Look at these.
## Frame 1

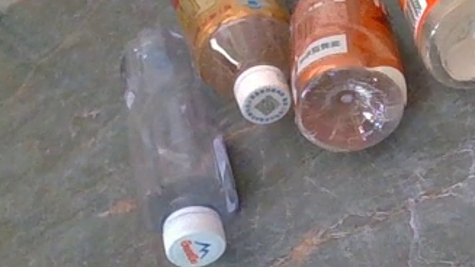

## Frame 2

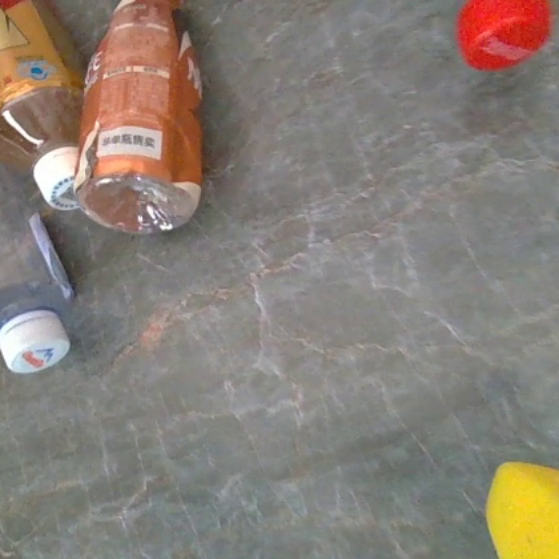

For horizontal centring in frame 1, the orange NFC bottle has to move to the left.
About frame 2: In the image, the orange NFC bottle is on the left.
